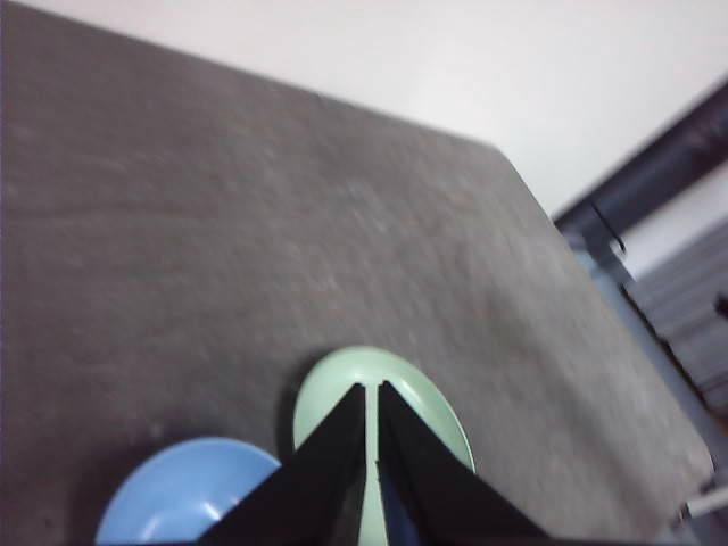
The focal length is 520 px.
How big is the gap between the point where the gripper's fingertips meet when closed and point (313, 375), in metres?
0.35

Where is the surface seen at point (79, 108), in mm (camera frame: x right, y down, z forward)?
(-292, -165, 517)

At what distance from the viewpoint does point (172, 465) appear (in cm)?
33.3

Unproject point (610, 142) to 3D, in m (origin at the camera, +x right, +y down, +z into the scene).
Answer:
(0.640, -0.353, 1.399)

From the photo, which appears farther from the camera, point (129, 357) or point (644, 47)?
point (644, 47)

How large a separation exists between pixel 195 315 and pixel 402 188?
453 millimetres

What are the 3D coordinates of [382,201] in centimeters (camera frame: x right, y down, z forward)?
(1.5, -10.6, 76.1)

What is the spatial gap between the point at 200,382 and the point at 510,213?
0.76 metres

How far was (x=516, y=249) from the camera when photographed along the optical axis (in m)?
0.94

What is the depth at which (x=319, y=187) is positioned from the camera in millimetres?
685

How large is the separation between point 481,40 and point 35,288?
2.556 ft

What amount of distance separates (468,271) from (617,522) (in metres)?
0.38

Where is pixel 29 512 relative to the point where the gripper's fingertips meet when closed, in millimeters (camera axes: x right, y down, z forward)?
(-205, 113, 183)

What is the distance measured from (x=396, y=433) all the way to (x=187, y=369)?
0.36 meters

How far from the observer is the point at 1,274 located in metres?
0.38

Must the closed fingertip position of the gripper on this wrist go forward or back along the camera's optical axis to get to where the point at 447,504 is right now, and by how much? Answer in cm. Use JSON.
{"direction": "back", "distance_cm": 5.0}

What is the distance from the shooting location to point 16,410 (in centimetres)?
33.4

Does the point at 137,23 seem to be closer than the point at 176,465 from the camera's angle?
No

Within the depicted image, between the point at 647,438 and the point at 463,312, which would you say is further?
the point at 647,438

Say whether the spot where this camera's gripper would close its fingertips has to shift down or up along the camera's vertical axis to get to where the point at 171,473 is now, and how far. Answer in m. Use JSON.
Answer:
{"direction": "down", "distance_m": 0.100}

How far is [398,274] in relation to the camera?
67.6 cm

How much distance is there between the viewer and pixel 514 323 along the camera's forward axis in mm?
780

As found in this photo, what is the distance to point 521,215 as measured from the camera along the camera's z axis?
105.5cm

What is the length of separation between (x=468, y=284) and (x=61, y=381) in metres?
0.54

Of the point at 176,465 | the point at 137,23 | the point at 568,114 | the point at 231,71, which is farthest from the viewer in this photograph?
the point at 568,114

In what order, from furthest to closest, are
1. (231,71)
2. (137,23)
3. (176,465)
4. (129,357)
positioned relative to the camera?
(231,71) > (137,23) > (129,357) > (176,465)

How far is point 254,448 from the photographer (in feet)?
1.18
